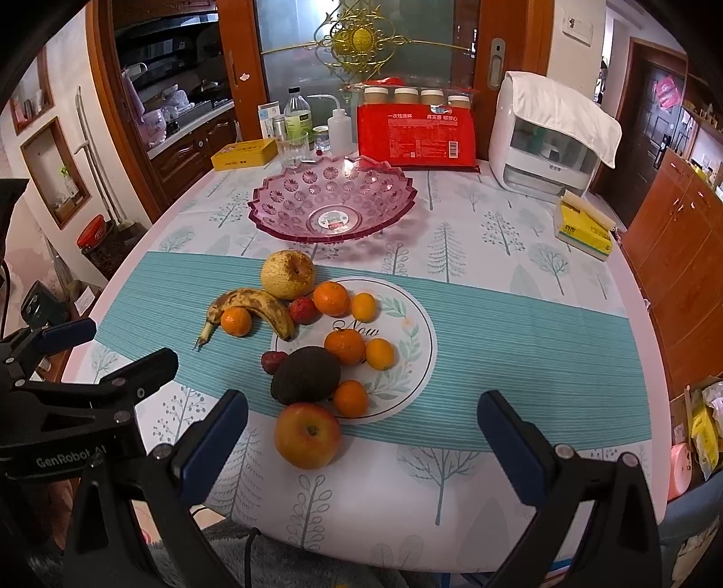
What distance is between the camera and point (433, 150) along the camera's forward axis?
1.780ft

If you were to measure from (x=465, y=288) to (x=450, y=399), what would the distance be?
16.8cm

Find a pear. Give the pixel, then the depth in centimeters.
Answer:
(288, 274), 32.7 centimeters

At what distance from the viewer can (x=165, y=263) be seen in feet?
1.445

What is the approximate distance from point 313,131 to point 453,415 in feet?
2.450

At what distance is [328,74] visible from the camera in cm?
57.1

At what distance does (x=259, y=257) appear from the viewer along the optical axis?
1.407 feet

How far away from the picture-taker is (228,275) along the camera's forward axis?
16.11 inches

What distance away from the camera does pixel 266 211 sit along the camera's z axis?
427 millimetres

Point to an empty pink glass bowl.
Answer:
[332, 204]

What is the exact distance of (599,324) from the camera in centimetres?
33.3

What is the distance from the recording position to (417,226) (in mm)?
463

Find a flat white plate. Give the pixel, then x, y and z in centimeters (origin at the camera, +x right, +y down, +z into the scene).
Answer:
(407, 344), at (5.5, 4.0, 33.3)

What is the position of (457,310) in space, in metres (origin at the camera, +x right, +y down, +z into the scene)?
(0.129, -0.002, 0.361)

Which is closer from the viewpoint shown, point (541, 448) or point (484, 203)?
point (541, 448)

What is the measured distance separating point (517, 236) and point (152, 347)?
25.98 inches

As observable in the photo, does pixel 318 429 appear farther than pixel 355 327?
No

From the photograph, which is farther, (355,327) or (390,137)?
(390,137)

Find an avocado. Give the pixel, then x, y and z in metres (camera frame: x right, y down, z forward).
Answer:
[306, 381], at (-0.055, 0.069, 0.261)

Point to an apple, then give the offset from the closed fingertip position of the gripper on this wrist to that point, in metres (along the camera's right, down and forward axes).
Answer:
(307, 435), offset (-0.049, 0.074, 0.096)

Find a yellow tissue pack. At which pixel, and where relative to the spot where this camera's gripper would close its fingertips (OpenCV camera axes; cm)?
(585, 231), offset (44.5, -19.6, 27.1)

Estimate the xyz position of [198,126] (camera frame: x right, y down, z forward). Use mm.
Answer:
(-1017, -1144, 1203)

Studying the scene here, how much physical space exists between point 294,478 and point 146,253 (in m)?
0.553
